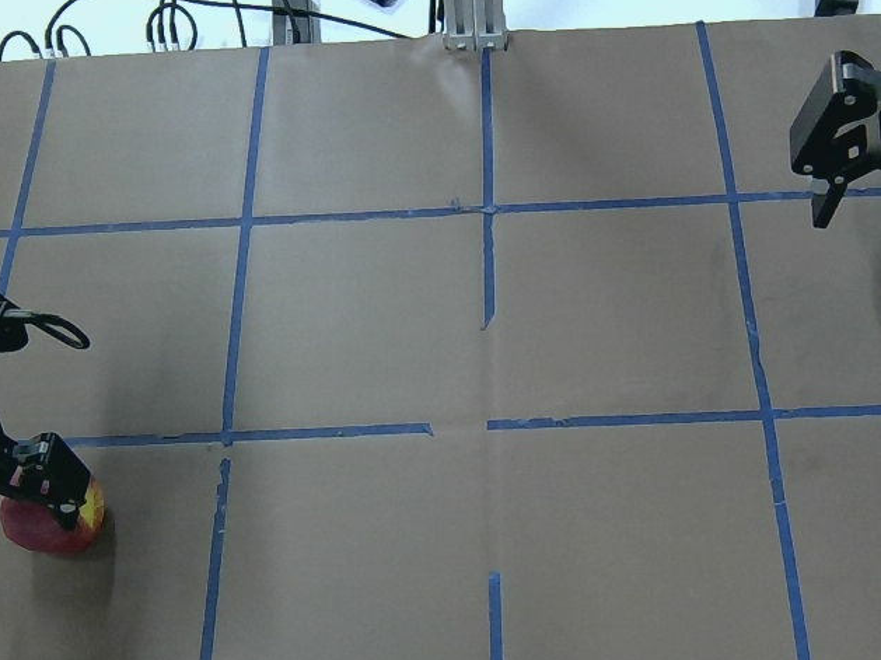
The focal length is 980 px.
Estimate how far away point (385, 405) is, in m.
0.900
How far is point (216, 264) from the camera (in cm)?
97.6
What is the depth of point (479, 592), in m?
0.823
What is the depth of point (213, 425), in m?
0.901
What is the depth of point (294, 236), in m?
0.984
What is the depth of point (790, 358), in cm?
89.8
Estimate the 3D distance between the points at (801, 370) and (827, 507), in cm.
13.5
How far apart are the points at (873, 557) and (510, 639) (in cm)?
31.0
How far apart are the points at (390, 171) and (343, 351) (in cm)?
21.1
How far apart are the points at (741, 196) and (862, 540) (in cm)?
36.5
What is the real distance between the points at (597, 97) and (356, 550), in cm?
54.8
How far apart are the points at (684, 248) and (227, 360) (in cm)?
45.2
